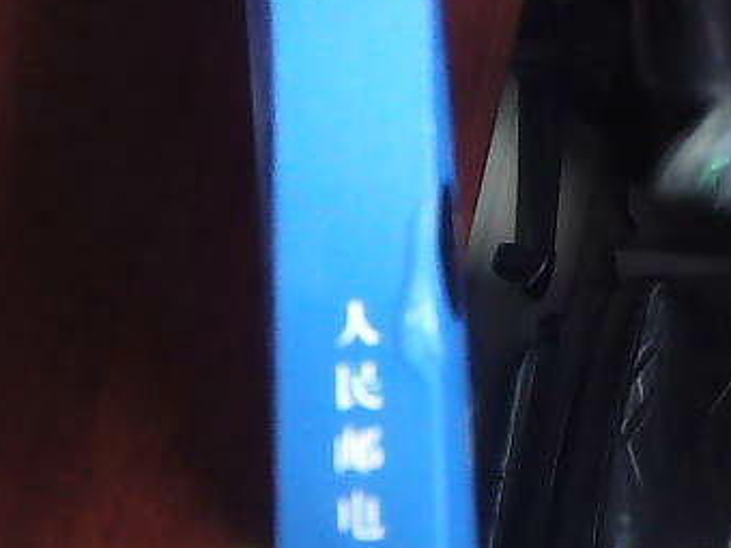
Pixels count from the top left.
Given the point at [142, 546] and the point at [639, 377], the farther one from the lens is the point at [639, 377].
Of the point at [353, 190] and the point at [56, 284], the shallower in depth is the point at [353, 190].
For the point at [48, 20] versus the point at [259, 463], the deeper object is the point at [259, 463].
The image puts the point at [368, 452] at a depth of 8.0 centimeters.
